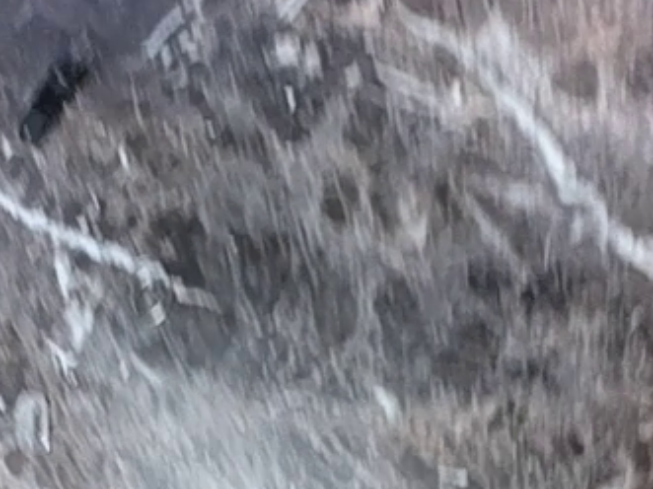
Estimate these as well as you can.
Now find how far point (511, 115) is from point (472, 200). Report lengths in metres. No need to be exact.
Approximately 0.03 metres.
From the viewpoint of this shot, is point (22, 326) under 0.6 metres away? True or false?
True.
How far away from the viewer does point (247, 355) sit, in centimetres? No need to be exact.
Maybe 22 centimetres.
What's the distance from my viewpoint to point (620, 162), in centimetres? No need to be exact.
Depth: 18 centimetres.
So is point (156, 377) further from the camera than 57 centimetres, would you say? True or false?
False.
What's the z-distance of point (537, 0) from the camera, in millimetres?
I'd say 206 millimetres.
